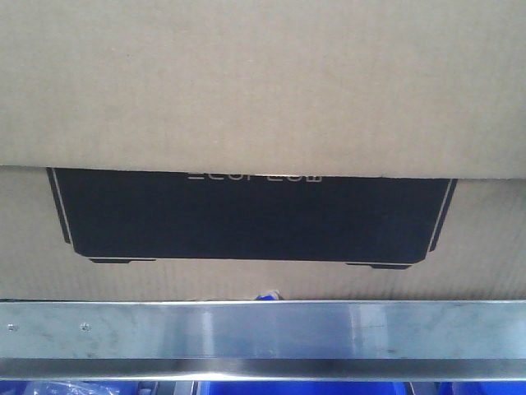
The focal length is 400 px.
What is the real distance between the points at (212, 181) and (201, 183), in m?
0.007
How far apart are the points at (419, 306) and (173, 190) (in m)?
0.199
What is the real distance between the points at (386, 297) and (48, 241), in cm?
24.5
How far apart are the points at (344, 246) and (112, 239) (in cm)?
15.9
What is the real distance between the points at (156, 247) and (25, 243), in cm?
8.8
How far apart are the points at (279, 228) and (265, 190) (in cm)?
3.1
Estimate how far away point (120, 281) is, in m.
0.294
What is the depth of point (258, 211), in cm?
26.5
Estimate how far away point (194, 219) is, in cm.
26.8
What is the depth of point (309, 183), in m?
0.255
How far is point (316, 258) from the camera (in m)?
0.285
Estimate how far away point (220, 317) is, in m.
0.309
